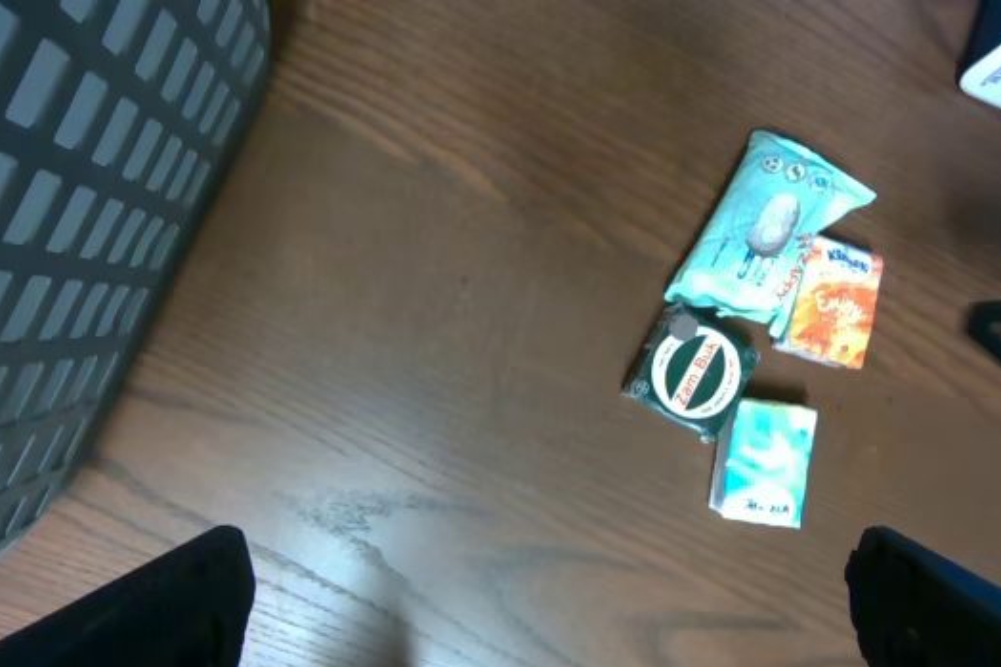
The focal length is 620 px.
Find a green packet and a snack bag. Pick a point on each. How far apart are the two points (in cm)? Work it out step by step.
Green packet: pixel (696, 364), depth ~ 37.8 cm
Snack bag: pixel (828, 335), depth ~ 38.1 cm
Gap across the image ~ 8.4 cm
Depth gap = 38.1 - 37.8 = 0.3 cm
Distance = sqrt(gap across the image**2 + depth gap**2) = sqrt(8.4**2 + 0.3**2) = 8.4 cm
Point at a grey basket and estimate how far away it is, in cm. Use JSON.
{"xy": [96, 94], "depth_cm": 21.3}
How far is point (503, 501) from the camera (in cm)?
38.8
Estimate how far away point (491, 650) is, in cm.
38.7
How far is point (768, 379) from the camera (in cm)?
40.9
